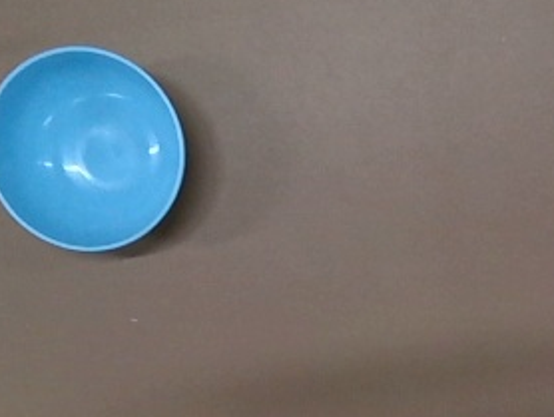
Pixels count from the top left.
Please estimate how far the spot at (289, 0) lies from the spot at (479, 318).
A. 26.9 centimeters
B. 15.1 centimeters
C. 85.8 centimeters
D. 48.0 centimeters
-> A
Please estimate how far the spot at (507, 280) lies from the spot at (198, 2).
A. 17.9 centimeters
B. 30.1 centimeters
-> B
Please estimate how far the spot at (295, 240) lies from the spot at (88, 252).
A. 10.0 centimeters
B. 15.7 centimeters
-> B
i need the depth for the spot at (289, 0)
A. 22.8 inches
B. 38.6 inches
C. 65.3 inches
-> A
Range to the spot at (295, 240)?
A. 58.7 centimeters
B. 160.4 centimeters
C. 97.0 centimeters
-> A
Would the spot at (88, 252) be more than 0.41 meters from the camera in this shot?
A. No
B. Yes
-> B
